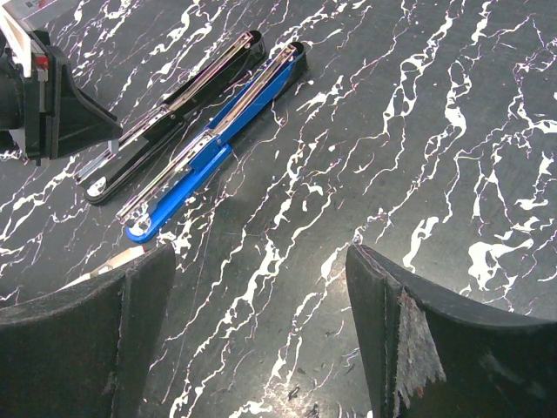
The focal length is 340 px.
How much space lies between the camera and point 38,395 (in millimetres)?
63

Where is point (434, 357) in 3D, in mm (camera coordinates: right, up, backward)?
(33, -31, -73)

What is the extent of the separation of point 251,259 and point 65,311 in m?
0.270

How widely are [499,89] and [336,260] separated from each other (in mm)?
230

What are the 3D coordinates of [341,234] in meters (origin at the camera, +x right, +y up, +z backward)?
(0.059, -0.021, -0.325)

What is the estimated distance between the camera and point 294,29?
424 mm

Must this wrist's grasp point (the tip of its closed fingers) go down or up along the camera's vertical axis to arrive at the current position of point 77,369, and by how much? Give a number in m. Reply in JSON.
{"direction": "down", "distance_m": 0.017}

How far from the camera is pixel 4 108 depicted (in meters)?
0.256

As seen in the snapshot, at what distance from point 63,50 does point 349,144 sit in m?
0.500

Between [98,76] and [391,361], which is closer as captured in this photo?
[391,361]

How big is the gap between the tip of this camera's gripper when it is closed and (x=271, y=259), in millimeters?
189

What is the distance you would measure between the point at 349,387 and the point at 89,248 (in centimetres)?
32.5

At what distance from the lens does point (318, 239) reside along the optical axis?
0.329 meters

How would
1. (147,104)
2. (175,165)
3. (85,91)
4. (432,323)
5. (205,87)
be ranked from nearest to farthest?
1. (432,323)
2. (175,165)
3. (205,87)
4. (147,104)
5. (85,91)

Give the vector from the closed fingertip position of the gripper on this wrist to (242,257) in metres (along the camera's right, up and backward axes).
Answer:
(-0.029, -0.029, -0.196)

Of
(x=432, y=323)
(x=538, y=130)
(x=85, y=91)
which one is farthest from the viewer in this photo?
(x=85, y=91)

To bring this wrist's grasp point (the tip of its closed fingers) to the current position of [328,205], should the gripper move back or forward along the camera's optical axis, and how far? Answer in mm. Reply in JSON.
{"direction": "forward", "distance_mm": 189}

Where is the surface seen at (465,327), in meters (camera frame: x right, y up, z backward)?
(0.034, -0.021, -0.062)

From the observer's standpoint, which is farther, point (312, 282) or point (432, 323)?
point (312, 282)

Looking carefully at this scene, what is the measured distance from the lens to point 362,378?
0.281m

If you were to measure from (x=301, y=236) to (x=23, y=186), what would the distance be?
15.86 inches

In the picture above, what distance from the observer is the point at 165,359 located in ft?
1.095

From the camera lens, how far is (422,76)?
35.5 centimetres

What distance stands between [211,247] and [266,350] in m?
0.117

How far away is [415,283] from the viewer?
9.7 cm

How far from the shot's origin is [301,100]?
38.7cm

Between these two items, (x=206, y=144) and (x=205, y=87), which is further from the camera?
(x=205, y=87)
